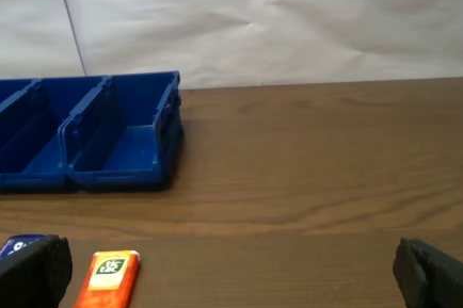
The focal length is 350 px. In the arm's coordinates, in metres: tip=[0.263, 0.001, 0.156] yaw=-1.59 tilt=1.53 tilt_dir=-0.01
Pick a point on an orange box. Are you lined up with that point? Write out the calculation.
Orange box: at (104, 298)
Spot straight below the gripper: below the image
Offset right in the image ≈ -0.107 m
Offset up in the image ≈ 0.081 m
Image right, in the arm's axes = (cos(yaw), sin(yaw)) = (cos(-1.59), sin(-1.59)) = (-0.019, -1.000)
Image up, in the arm's axes = (-sin(yaw), cos(yaw)) = (1.000, -0.019)
Move = offset right × image right + offset up × image up = -0.107 × (-0.019, -1.000) + 0.081 × (1.000, -0.019) = (0.083, 0.105) m
Goal = tip + move = (0.263, 0.001) + (0.083, 0.105) = (0.346, 0.106) m
Length of the move = √(0.083² + 0.105²) = 0.134 m
Lined up (within 0.02 m)? 0.134 ≥ 0.02, so no
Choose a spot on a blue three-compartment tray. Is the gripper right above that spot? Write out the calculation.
Blue three-compartment tray: at (28, 133)
Spot straight below the gripper: below the image
Offset right in the image ≈ -0.271 m
Offset up in the image ≈ 0.290 m
Image right, in the arm's axes = (cos(yaw), sin(yaw)) = (cos(-1.59), sin(-1.59)) = (-0.019, -1.000)
Image up, in the arm's axes = (-sin(yaw), cos(yaw)) = (1.000, -0.019)
Move = offset right × image right + offset up × image up = -0.271 × (-0.019, -1.000) + 0.290 × (1.000, -0.019) = (0.295, 0.265) m
Goal = tip + move = (0.263, 0.001) + (0.295, 0.265) = (0.558, 0.266) m
Length of the move = √(0.295² + 0.265²) = 0.397 m
Lined up (within 0.02 m)? 0.397 ≥ 0.02, so no
